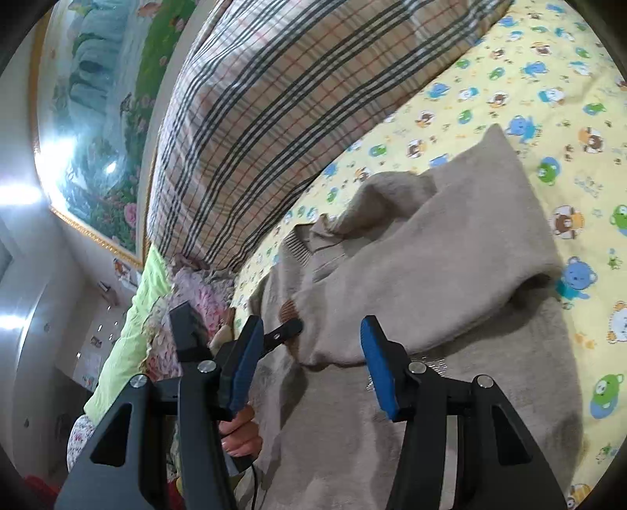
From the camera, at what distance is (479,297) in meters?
0.135

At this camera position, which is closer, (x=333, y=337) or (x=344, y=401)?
(x=344, y=401)

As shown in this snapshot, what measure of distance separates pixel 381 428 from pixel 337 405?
0.062 meters

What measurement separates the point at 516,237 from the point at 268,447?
0.375 meters

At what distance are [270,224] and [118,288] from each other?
7.450ft

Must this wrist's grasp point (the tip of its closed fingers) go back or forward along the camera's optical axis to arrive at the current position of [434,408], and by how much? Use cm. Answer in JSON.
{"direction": "back", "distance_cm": 7.4}

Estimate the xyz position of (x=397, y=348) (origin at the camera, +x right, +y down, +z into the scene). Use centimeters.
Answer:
(3.5, 3.6, 8.9)

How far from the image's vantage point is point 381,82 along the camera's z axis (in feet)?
0.969

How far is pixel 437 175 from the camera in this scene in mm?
230

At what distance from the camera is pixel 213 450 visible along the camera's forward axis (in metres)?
0.043

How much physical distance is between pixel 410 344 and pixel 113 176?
1.225 m

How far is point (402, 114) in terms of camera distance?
30.7 centimetres

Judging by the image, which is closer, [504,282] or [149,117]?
[504,282]

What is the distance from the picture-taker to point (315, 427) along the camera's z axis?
8.83 inches

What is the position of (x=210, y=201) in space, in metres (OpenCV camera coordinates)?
(-0.234, -0.133, 0.520)

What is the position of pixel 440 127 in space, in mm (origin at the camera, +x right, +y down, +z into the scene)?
(169, -172, 251)

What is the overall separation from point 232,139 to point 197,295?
497 mm

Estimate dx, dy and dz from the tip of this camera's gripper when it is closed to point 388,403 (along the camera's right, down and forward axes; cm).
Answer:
(2.5, 1.2, -6.1)

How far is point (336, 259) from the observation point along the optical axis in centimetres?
31.7

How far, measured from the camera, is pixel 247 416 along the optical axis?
0.228 metres

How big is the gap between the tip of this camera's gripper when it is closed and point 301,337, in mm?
173

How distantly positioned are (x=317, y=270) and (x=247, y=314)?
0.277m

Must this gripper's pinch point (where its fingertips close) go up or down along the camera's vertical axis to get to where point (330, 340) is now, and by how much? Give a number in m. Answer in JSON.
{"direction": "down", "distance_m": 0.053}

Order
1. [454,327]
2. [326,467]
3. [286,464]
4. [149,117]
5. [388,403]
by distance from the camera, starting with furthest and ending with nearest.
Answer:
1. [149,117]
2. [286,464]
3. [326,467]
4. [454,327]
5. [388,403]

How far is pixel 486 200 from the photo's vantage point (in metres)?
0.154

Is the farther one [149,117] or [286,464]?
[149,117]

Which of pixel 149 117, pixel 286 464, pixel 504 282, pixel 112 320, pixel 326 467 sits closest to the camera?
pixel 504 282
